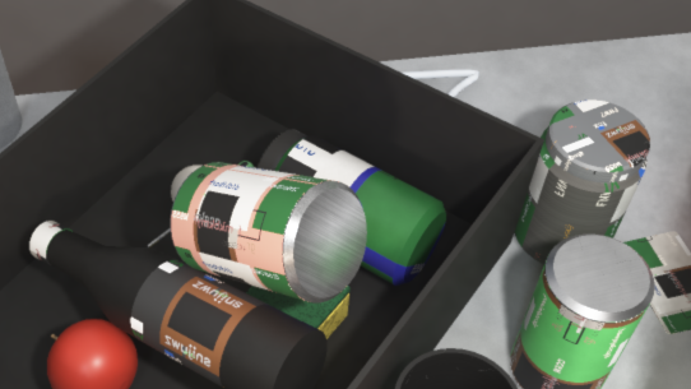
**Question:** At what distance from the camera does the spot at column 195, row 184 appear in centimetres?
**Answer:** about 58.7 cm

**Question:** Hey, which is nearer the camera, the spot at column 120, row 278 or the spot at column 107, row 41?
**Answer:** the spot at column 120, row 278

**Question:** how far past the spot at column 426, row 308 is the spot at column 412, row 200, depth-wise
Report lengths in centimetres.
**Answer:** about 9.0 cm

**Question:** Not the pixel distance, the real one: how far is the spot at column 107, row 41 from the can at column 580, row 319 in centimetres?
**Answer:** about 83.5 cm

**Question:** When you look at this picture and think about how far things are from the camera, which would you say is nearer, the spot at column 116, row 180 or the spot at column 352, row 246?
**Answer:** the spot at column 352, row 246

